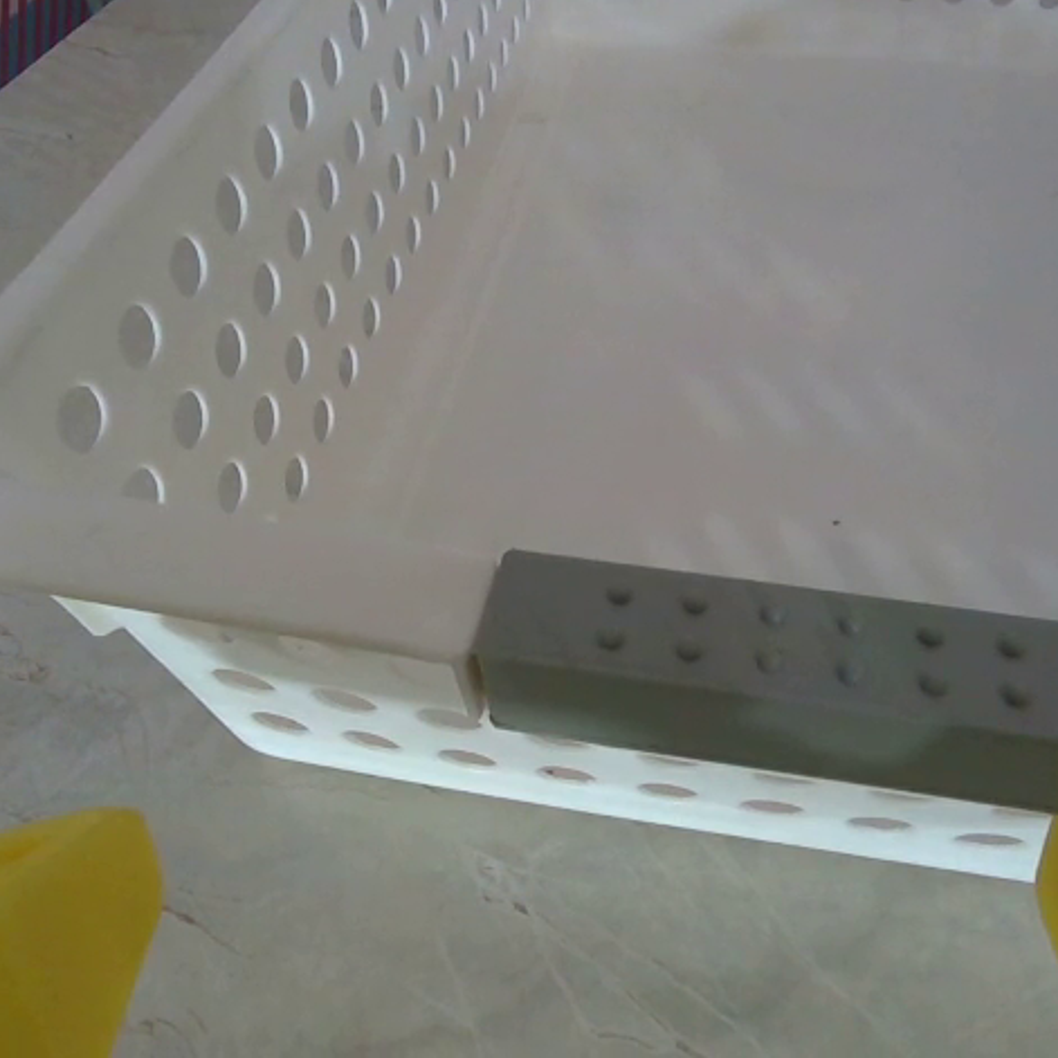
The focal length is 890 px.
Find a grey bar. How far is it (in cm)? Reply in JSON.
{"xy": [989, 708], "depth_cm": 6.9}
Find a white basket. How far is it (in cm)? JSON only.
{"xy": [904, 288], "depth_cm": 22.1}
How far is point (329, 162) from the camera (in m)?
0.163
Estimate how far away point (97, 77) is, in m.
0.304
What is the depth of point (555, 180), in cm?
25.3
